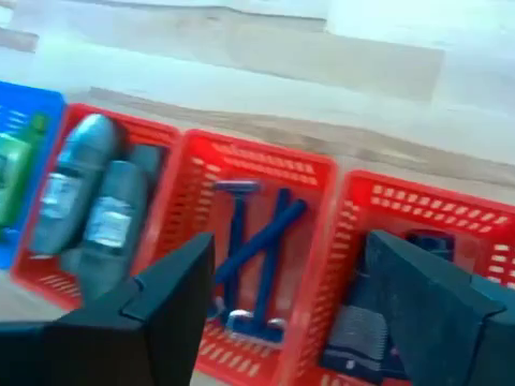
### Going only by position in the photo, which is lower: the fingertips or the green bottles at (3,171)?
In the photo, the fingertips appear lower than the green bottles at (3,171).

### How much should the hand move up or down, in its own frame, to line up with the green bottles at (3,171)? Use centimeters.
Shift 3.5 centimeters down.

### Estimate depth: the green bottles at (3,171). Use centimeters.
Depth: 30.7 centimeters.

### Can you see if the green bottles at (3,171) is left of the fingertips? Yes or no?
yes

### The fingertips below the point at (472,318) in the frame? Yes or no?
No.

